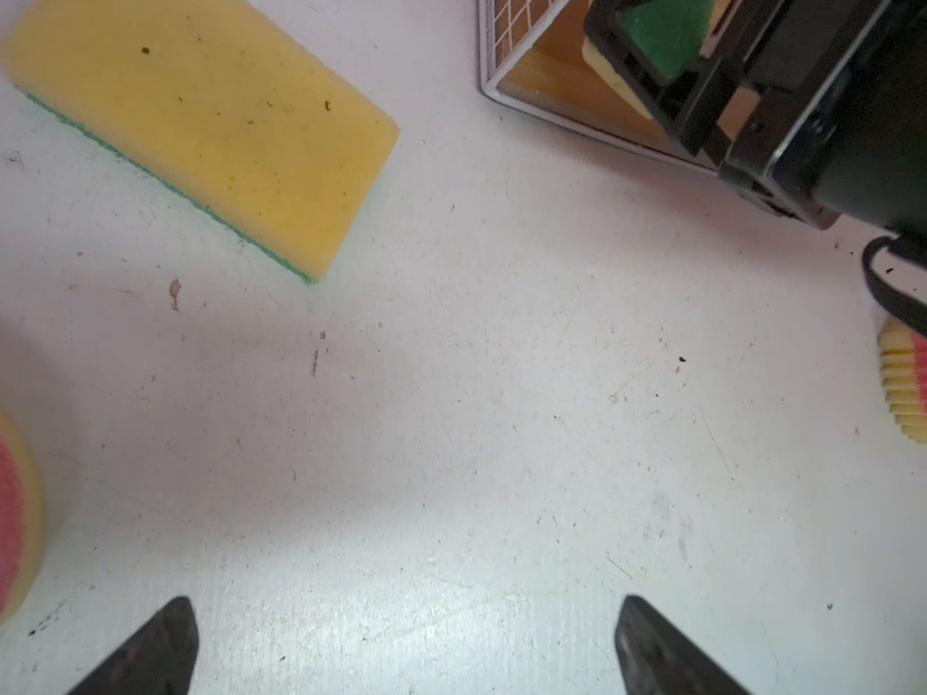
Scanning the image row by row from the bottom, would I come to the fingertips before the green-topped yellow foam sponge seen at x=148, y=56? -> Yes
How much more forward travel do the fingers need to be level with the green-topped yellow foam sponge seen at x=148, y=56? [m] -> 0.117 m
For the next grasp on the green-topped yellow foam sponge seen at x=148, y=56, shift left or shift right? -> Left
